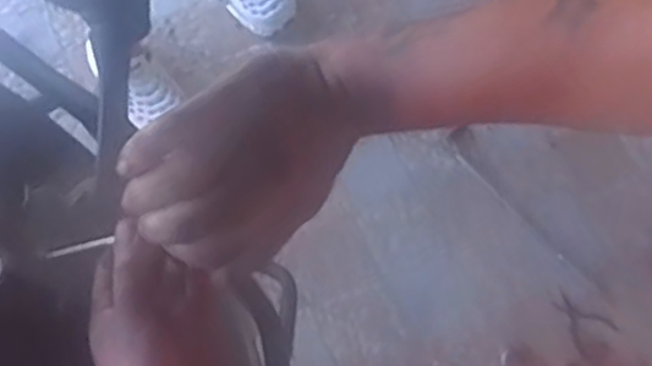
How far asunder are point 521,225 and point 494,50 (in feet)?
3.94

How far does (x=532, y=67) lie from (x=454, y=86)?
0.04 m

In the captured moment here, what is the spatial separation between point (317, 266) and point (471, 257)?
290 millimetres

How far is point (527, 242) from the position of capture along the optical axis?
154.2cm

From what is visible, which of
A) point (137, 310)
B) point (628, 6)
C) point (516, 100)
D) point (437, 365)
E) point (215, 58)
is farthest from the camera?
point (215, 58)

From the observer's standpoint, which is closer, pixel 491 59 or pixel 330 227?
pixel 491 59

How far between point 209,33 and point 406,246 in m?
0.61

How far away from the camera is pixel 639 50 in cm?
36.3

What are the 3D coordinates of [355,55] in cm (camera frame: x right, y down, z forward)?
(1.5, -6.6, 41.7)

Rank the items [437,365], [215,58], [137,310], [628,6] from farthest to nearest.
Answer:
[215,58] > [437,365] > [137,310] > [628,6]

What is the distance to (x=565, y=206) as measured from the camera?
1.55 metres

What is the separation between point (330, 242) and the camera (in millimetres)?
1534

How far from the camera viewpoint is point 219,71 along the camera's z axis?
1.69 meters

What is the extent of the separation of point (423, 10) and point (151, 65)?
0.61 m

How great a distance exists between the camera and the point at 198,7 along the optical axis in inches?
66.96

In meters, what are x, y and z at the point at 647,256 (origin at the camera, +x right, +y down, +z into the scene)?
(0.596, 0.136, 1.527)

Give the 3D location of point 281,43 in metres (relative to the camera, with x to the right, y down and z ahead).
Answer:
(-0.093, -0.294, 1.689)

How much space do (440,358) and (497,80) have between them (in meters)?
1.15

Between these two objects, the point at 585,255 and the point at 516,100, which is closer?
the point at 516,100

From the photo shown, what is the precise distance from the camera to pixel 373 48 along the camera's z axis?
1.358 feet

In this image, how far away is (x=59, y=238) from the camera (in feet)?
1.71

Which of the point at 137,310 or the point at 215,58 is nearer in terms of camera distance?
the point at 137,310

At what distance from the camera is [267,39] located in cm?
169.2
